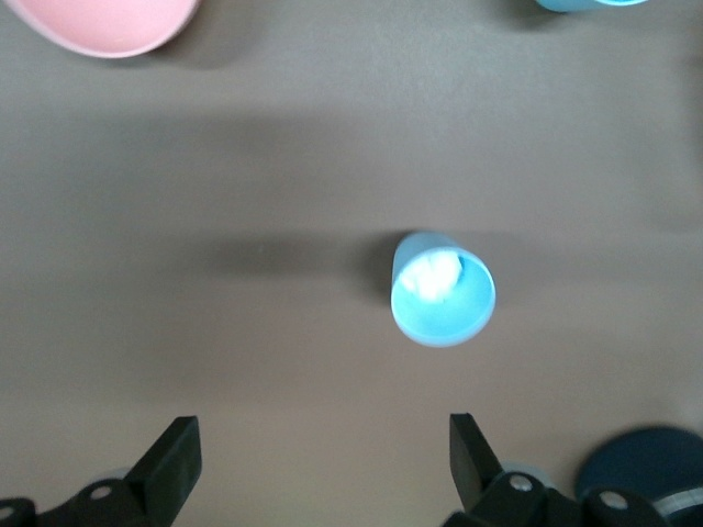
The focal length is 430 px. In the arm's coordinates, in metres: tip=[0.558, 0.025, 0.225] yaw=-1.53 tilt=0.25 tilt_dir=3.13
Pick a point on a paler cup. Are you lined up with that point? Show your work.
Paler cup: at (442, 288)
Spot straight below the gripper: (342, 240)
Offset right in the image ≈ 0.087 m
Offset up in the image ≈ -0.038 m
Image right, in the arm's axes = (cos(yaw), sin(yaw)) = (cos(-1.53), sin(-1.53)) = (0.041, -0.999)
Image up, in the arm's axes = (-sin(yaw), cos(yaw)) = (0.999, 0.041)
Move = offset right * image right + offset up * image up = 0.087 * (0.041, -0.999) + (-0.038) * (0.999, 0.041) = (-0.034, -0.088) m
Goal = tip + move = (0.558, 0.025) + (-0.034, -0.088) = (0.524, -0.063) m
Distance to move = sqrt((-0.034)^2 + (-0.088)^2) = 0.094 m
Lined up (within 0.02 m)? 0.094 >= 0.02, so no
